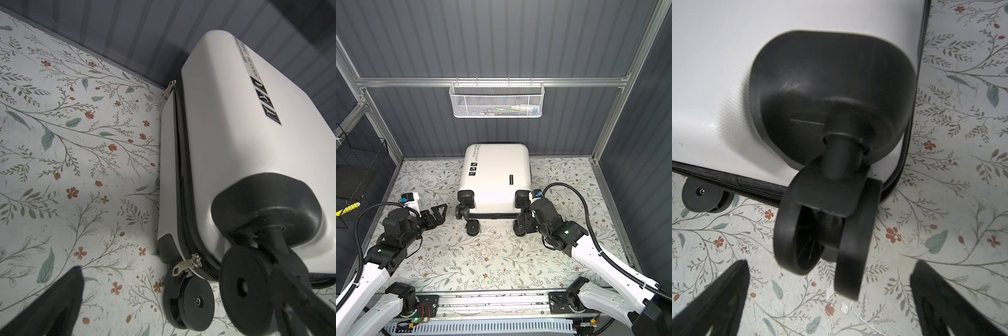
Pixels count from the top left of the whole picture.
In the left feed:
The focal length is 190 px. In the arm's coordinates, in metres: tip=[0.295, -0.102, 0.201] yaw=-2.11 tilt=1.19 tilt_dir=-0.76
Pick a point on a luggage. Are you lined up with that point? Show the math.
Luggage: at (270, 163)
Going straight down, the gripper lands at: (96, 306)
Gap right in the image ≈ 0.084 m
Gap up in the image ≈ 0.087 m
Image right, in the arm's axes = (cos(yaw), sin(yaw)) = (cos(-2.11), sin(-2.11)) = (-0.513, -0.858)
Image up, in the arm's axes = (-sin(yaw), cos(yaw)) = (0.858, -0.513)
Move = gap right · image right + gap up · image up = 0.084 · (-0.513, -0.858) + 0.087 · (0.858, -0.513) = (0.032, -0.117) m
Goal = tip + move = (0.295, -0.102) + (0.032, -0.117) = (0.327, -0.219) m
Length of the move = √(0.032² + (-0.117)²) = 0.121 m
Lined up (within 0.02 m)? 0.121 ≥ 0.02, so no
